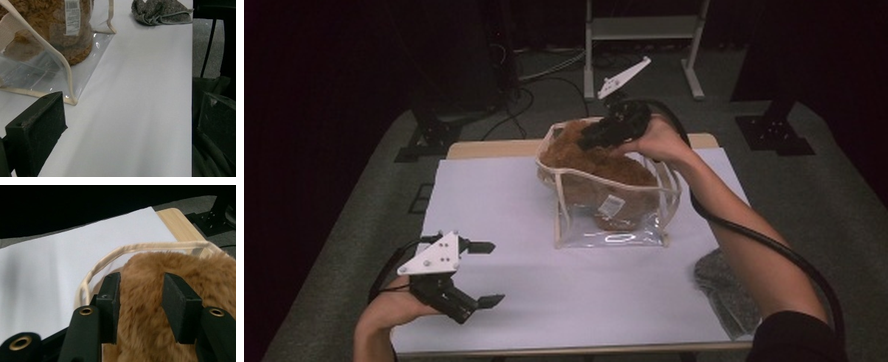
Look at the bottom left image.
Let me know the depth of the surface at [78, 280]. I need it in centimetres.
39.6cm

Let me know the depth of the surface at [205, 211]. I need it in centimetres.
153.7cm

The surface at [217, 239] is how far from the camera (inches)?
53.3in

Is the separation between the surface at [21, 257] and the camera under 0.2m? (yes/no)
no

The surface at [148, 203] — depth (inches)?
46.4in

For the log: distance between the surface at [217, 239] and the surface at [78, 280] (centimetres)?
139.7cm

